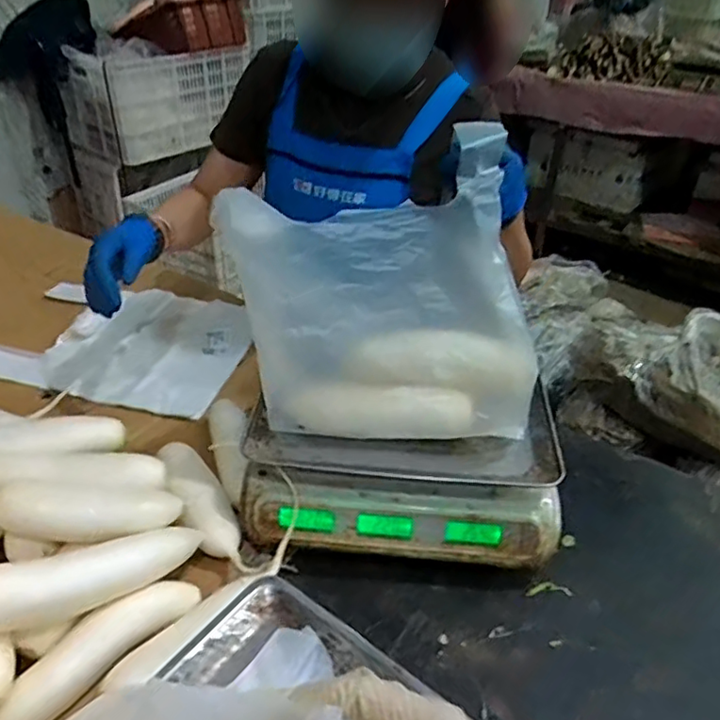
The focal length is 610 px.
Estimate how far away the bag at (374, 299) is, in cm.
61.7
